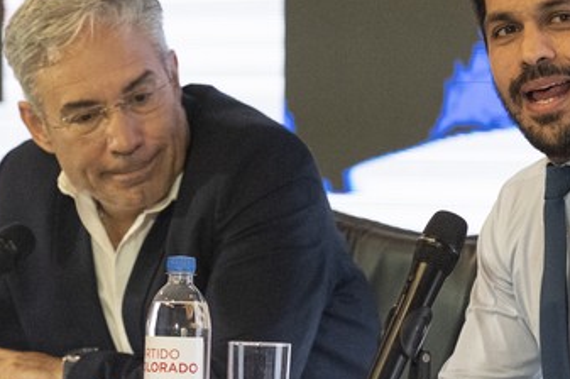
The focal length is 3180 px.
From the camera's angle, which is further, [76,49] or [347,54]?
[347,54]

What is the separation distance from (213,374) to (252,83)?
2880mm

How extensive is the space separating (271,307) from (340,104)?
8.13ft

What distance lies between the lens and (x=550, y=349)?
479cm

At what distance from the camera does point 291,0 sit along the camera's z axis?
775 centimetres

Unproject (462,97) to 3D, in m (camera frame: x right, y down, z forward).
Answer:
(0.42, -0.22, 7.45)

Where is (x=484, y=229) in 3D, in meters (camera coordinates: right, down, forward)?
(0.34, 0.07, 5.35)

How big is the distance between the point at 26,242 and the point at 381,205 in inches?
108

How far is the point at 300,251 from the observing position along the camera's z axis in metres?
5.37

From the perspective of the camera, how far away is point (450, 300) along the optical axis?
5825 mm

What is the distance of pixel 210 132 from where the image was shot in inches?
221

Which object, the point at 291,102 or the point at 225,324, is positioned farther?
the point at 291,102

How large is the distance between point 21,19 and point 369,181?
7.04 feet

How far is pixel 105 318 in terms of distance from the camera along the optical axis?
5.71 metres

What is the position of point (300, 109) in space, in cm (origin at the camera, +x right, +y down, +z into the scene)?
(4, -19, 771)

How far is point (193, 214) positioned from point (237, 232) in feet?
0.36

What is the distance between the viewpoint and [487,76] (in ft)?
24.3

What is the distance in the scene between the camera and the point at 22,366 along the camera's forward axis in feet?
17.0

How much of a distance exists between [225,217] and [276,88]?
2.39 meters

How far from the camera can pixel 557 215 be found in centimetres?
488
